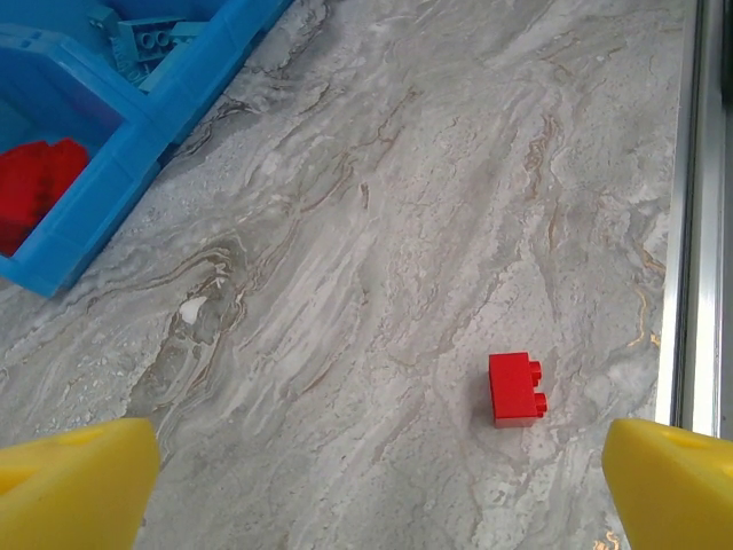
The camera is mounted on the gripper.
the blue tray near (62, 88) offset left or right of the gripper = Left 24.4 cm
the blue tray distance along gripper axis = 30.0 cm
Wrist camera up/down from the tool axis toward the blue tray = Up
